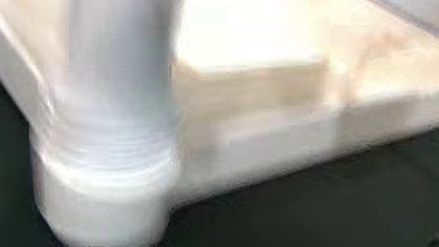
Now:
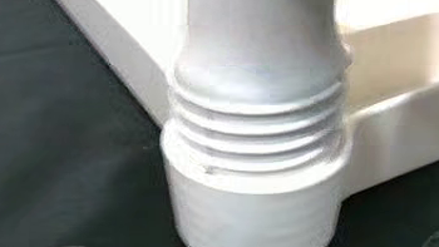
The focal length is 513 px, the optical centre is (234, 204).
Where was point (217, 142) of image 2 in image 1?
moved
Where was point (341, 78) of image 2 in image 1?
moved
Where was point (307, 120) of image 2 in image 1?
moved
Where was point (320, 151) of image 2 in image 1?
moved
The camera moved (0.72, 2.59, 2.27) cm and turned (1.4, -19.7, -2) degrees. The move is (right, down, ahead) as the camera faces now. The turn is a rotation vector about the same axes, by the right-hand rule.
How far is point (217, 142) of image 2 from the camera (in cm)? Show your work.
Same point in image 1: it moved, so can't triangulate
Estimated depth ≈ 12.4 cm
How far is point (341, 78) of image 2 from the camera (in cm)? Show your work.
Same point in image 1: it moved, so can't triangulate
Estimated depth ≈ 12.6 cm
